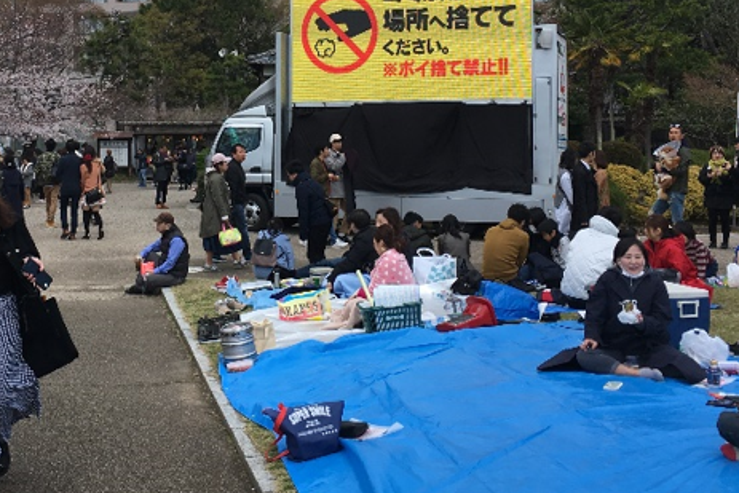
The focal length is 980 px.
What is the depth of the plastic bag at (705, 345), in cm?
710.5
